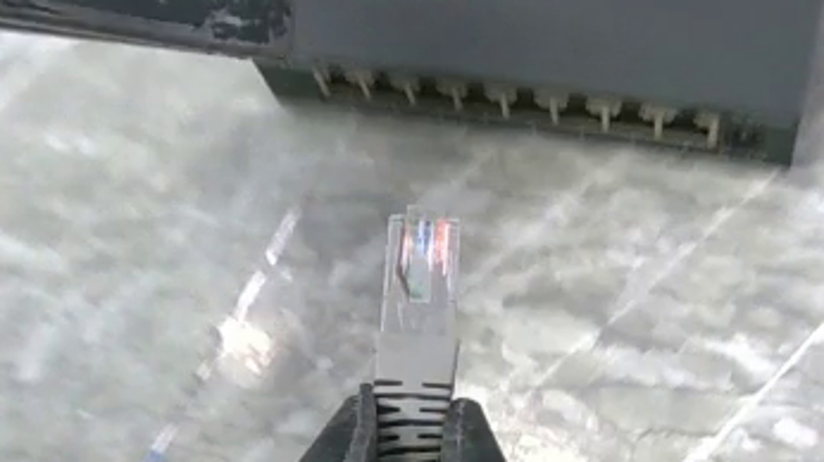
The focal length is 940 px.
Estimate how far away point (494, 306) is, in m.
0.26
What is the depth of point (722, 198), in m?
0.25
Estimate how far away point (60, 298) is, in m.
0.29
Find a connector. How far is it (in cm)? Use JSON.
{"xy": [413, 365], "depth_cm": 14.4}
